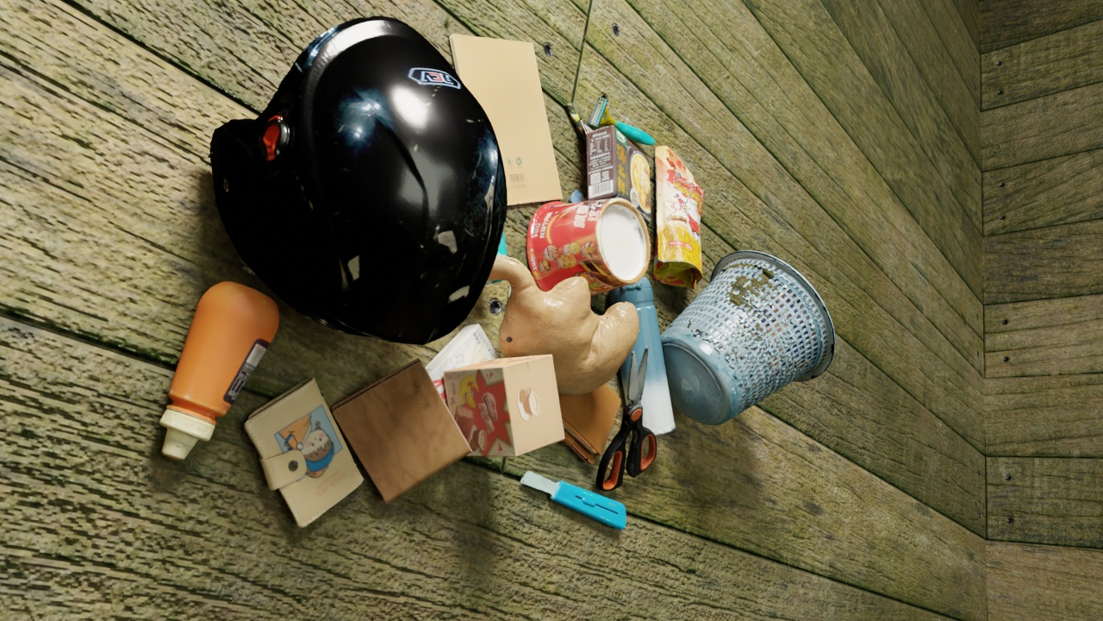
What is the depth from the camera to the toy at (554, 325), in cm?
91.2
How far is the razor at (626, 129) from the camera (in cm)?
115.5
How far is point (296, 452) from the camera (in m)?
0.72
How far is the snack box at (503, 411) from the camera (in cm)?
83.5
